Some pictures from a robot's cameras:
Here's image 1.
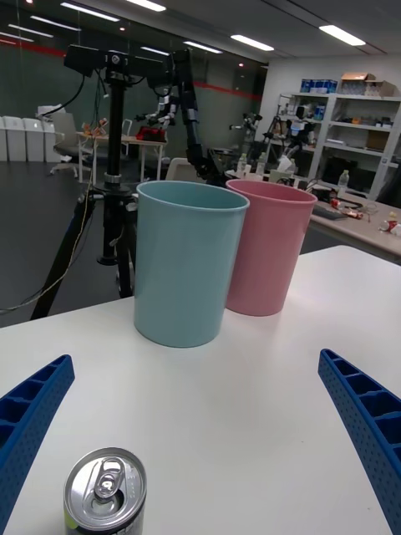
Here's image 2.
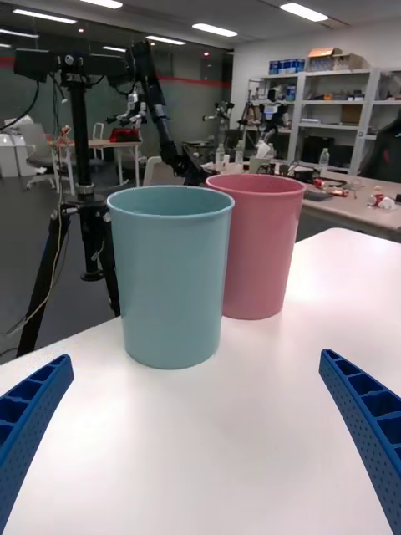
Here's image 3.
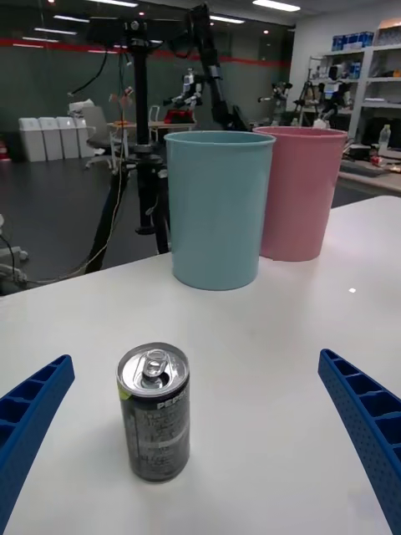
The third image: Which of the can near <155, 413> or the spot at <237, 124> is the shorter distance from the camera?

The can near <155, 413>.

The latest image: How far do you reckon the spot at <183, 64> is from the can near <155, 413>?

7865mm.

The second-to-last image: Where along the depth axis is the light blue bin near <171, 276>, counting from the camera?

386mm.

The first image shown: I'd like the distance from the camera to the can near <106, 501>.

207mm.

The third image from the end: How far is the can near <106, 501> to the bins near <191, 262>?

283mm.

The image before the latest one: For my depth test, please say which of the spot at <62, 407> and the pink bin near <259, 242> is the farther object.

The pink bin near <259, 242>.

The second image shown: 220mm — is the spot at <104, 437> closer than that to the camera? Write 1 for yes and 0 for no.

0

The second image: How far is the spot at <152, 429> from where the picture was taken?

369mm.

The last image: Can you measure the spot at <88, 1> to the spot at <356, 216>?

7408mm.

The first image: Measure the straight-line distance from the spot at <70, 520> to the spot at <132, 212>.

729mm.

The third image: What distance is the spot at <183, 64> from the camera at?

6762mm.

